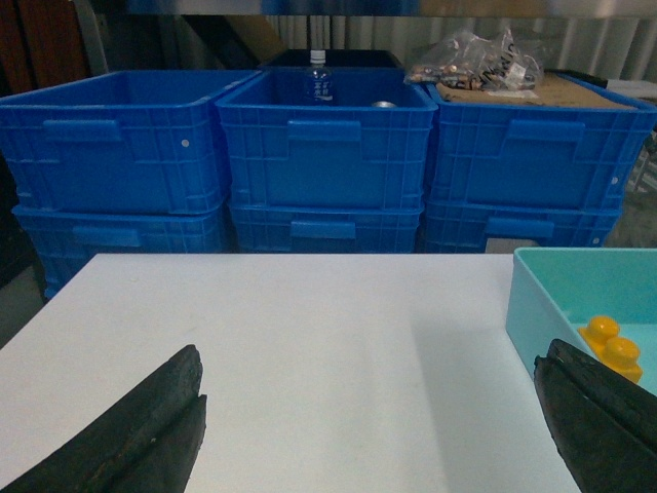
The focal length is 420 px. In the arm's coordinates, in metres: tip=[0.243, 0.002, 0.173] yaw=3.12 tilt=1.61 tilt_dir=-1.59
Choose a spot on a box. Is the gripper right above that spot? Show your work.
Box: pixel (529, 298)
Going straight down, the gripper lands: below the image
Offset right in the image ≈ 0.182 m
Offset up in the image ≈ 0.267 m
Image right, in the arm's axes = (cos(yaw), sin(yaw)) = (cos(3.12), sin(3.12)) = (-1.000, 0.022)
Image up, in the arm's axes = (-sin(yaw), cos(yaw)) = (-0.022, -1.000)
Move = offset right × image right + offset up × image up = 0.182 × (-1.000, 0.022) + 0.267 × (-0.022, -1.000) = (-0.188, -0.263) m
New position = tip + move = (0.243, 0.002) + (-0.188, -0.263) = (0.055, -0.261) m
Distance to move = √((-0.188)² + (-0.263)²) = 0.323 m
Lined up (within 0.02 m)? 0.323 ≥ 0.02, so no
